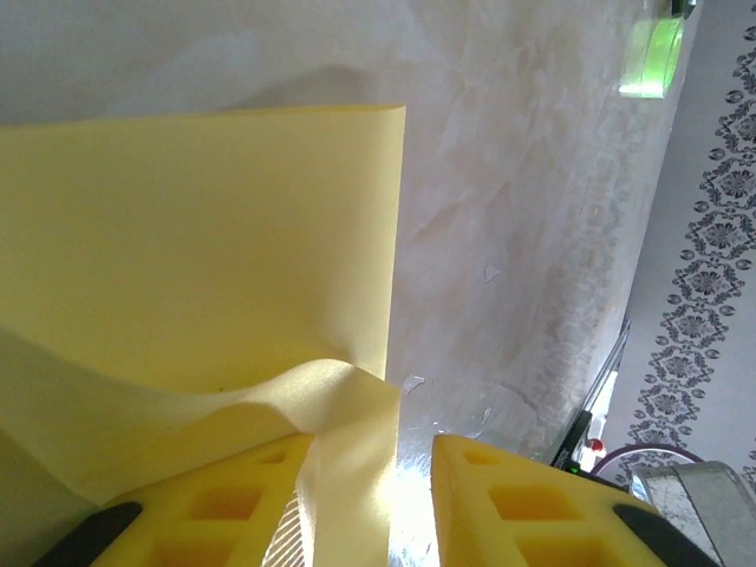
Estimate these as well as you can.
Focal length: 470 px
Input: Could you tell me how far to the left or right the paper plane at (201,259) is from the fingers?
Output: 0.025 m to the left, more or less.
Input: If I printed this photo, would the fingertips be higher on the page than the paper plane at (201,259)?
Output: No.
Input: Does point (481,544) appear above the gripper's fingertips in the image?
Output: No.
